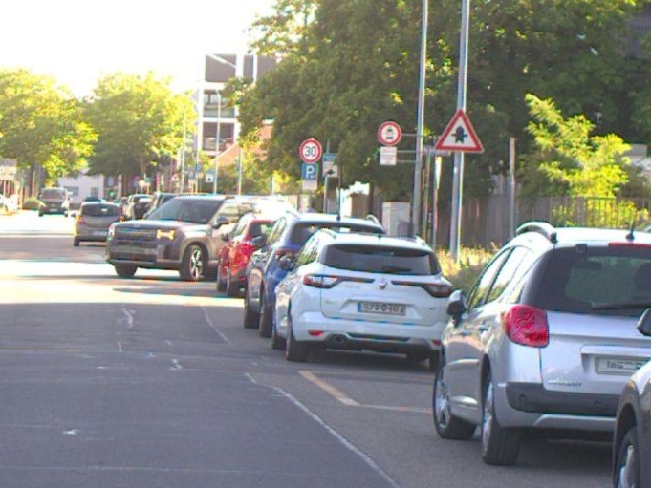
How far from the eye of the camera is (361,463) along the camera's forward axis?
20.3 meters

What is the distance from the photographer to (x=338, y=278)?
34.9 metres

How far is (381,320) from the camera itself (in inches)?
1364

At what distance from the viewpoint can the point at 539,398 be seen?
20.0 m

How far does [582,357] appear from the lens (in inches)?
783

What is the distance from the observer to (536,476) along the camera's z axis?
788 inches

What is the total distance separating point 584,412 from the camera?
19858 mm

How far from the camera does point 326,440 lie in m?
22.3
